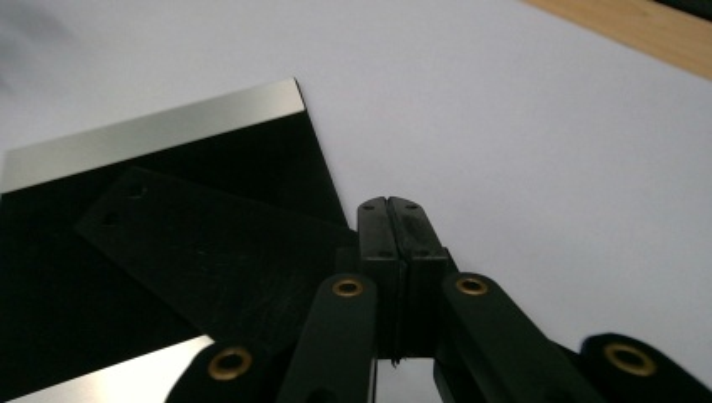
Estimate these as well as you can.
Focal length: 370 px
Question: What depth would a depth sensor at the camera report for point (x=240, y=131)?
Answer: around 197 mm

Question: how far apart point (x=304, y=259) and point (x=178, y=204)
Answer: around 71 mm

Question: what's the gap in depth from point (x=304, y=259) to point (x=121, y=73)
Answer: around 79 mm

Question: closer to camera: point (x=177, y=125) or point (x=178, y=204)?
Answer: point (x=178, y=204)

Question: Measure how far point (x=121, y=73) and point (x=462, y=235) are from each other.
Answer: around 226 mm

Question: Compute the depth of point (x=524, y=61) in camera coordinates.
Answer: around 220 mm

